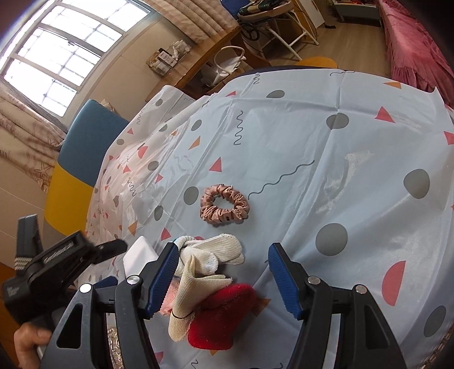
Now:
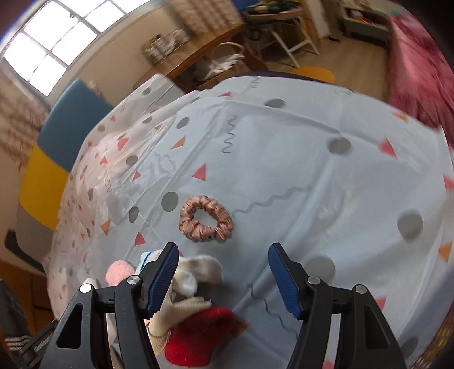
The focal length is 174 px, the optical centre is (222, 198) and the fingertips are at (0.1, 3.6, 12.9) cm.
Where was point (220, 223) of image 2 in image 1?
[236, 205]
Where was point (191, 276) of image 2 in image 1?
[212, 255]
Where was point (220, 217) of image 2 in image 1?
[235, 200]
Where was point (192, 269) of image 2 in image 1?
[213, 248]
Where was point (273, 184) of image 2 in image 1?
[281, 165]
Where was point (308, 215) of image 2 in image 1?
[315, 187]
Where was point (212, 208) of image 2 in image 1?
[228, 192]
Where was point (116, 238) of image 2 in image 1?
[143, 237]
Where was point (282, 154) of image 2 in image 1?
[287, 138]
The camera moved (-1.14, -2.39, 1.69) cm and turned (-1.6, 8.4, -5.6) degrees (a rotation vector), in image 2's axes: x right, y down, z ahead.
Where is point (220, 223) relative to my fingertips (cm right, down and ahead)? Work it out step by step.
In image 1: (236, 205)
Lens distortion: small
Corrected for the turn = (236, 205) rotated by (1.6, -8.4, 5.6) degrees = (210, 200)
Shift in y = 200 - 223 = -23 px
Pixels from centre = 200 - 198 = 2 px
Depth = (focal length × move down - pixels from centre × move ahead) / shift = (174 × (-2.39) - 2 × 1.69) / (-23) = (-415.86 - 3.38) / (-23) = -419.24 / (-23) = 18.2 cm
Right of the camera = (x - centre x) × depth / focal length = (220 - 222) × 18.2 / 174 = -0.2 cm
Down from the camera = (y - centre y) × depth / focal length = (223 - 198) × 18.2 / 174 = 2.6 cm
Offset = (right, down, depth) - fingertips = (-0.2, 2.6, 18.2) - (0.1, 3.6, 12.9) = (-0.3, -1.0, 5.3) cm
Between the fingers? no
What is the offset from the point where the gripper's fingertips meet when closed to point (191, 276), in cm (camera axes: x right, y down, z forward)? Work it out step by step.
In image 1: (212, 255)
Lens distortion: too large to triangulate
Depth ≈ 15.5 cm
Right of the camera ≈ -3.0 cm
Down from the camera ≈ 7.6 cm
Offset = (right, down, depth) - fingertips = (-3.0, 7.6, 15.5) - (0.1, 3.6, 12.9) = (-3.1, 4.0, 2.6) cm
Between the fingers? no
